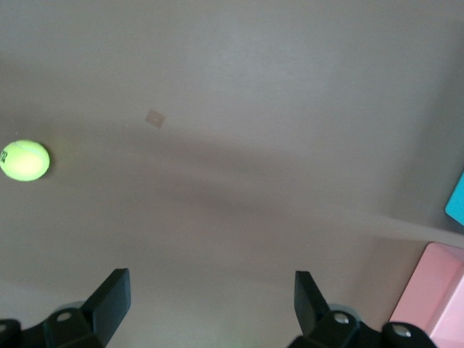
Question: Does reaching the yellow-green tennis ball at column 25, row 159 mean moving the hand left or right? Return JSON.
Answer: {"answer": "left"}

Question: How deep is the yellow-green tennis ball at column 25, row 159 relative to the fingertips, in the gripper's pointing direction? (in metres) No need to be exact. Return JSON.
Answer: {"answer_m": 0.29}

